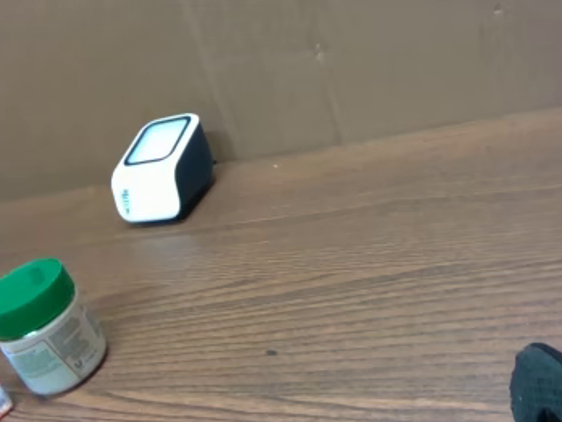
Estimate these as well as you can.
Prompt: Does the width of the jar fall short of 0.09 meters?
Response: Yes.

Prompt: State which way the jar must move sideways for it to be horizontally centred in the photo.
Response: right

